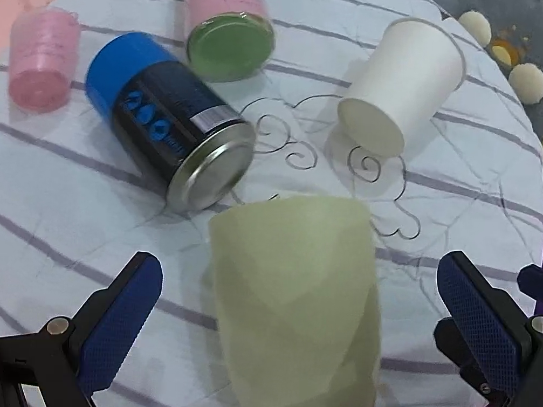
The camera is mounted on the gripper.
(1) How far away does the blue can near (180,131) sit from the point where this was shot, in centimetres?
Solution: It's about 15.4cm away.
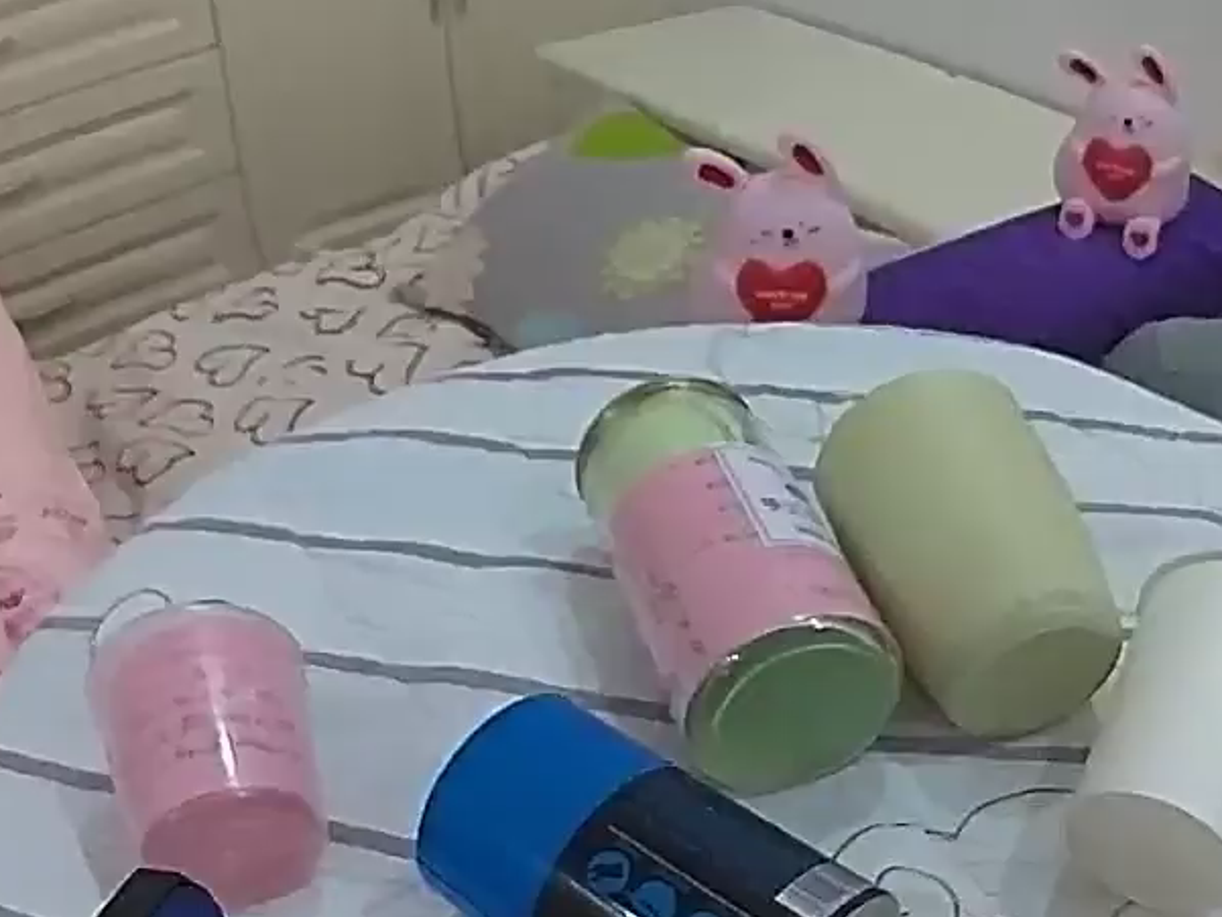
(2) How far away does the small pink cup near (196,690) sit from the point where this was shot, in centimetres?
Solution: It's about 32.1cm away.
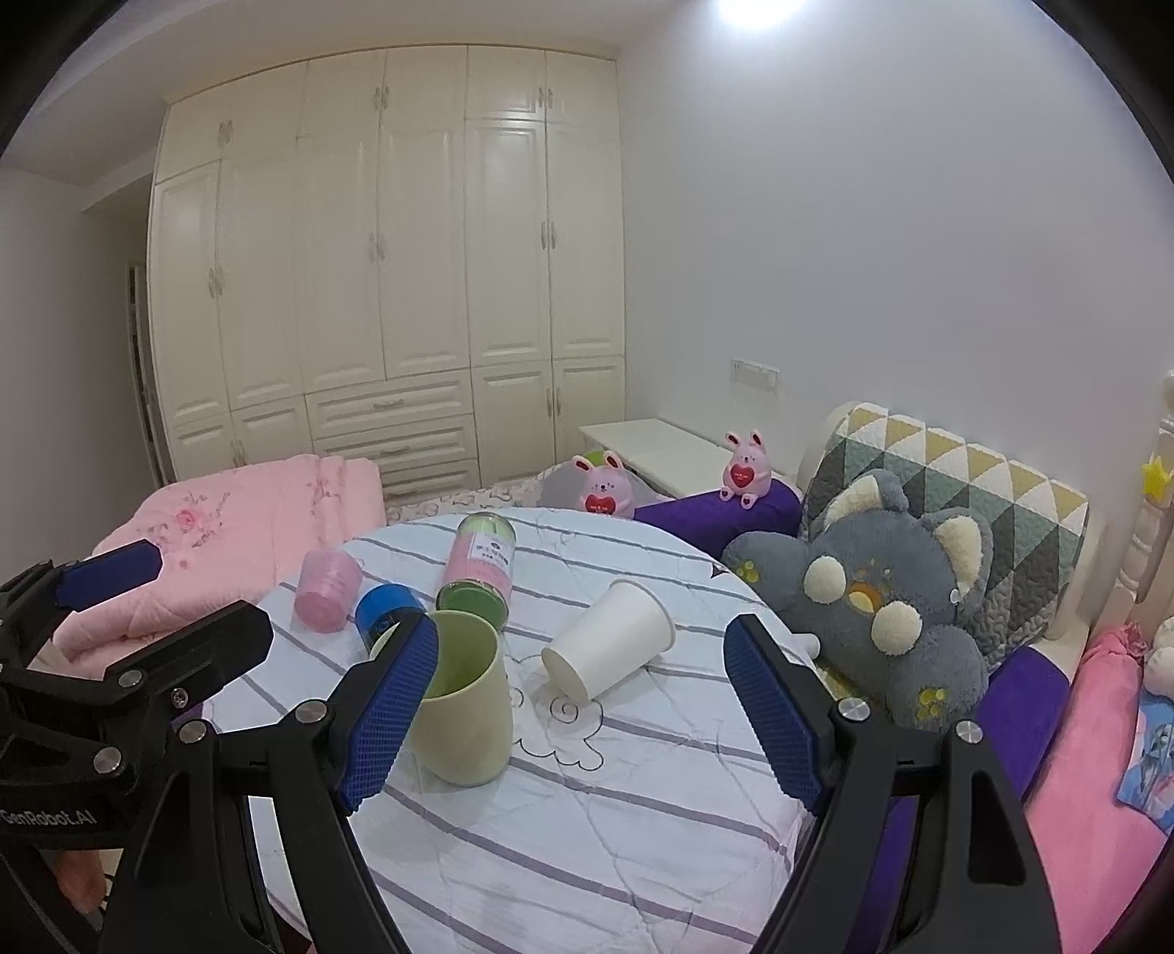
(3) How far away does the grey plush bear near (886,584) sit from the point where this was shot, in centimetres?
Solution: It's about 64.1cm away.
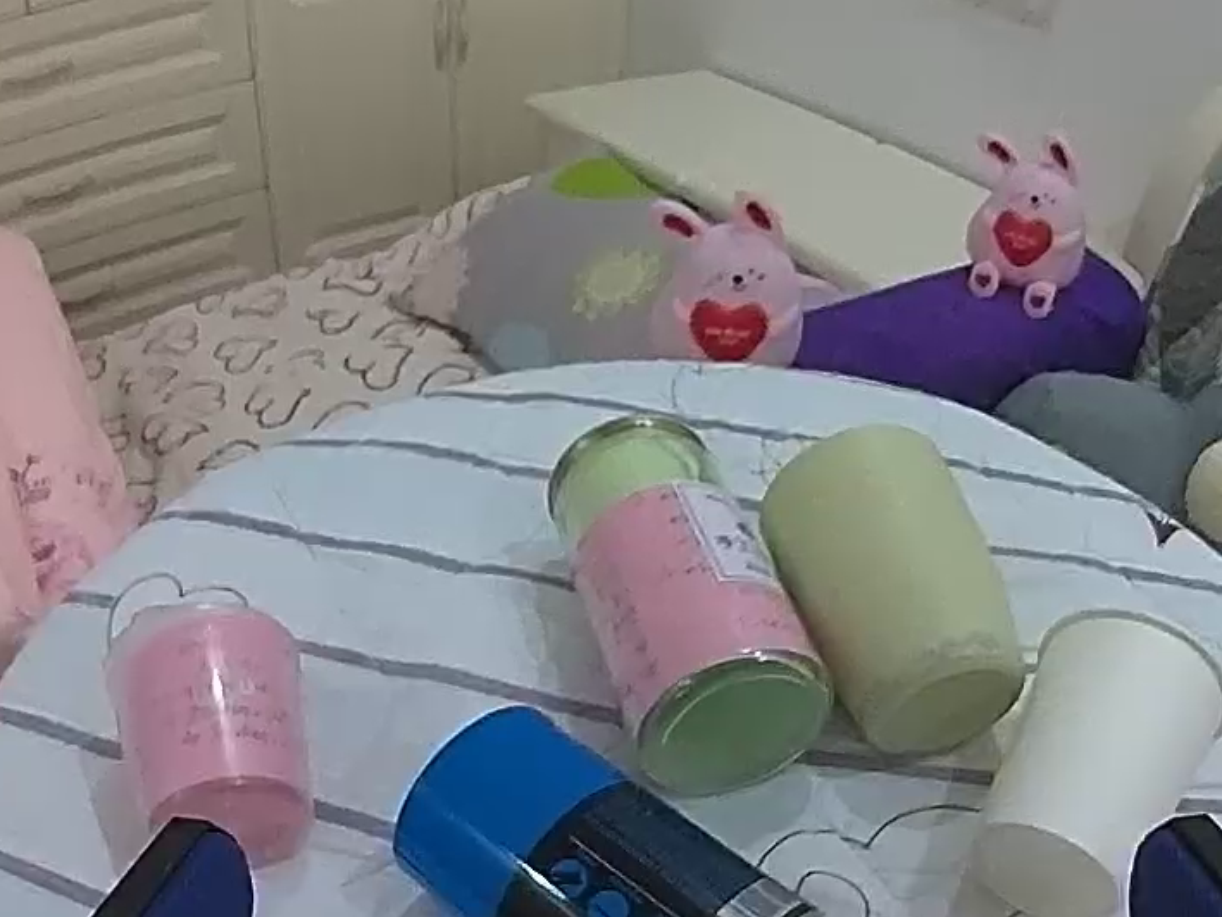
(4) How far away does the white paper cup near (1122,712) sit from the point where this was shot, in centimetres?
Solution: It's about 30.4cm away.
